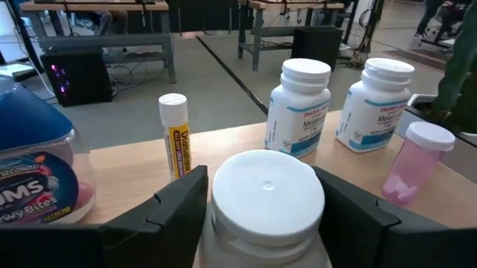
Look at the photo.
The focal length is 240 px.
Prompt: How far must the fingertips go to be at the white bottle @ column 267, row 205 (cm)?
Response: The Euclidean distance from the gripper fingertips to the white bottle @ column 267, row 205 is 3.3 cm.

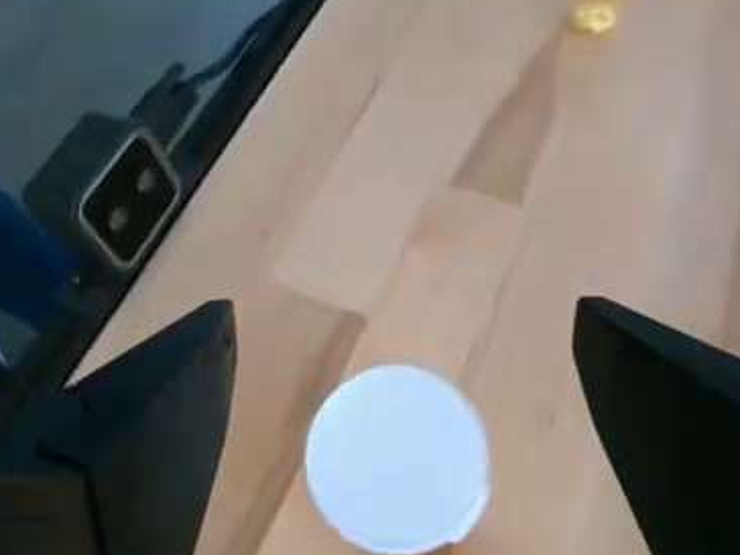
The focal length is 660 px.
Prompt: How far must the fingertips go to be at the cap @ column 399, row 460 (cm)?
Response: The Euclidean distance from the gripper fingertips to the cap @ column 399, row 460 is 6.4 cm.

